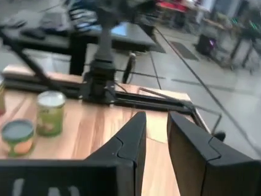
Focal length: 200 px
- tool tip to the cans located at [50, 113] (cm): 43.1
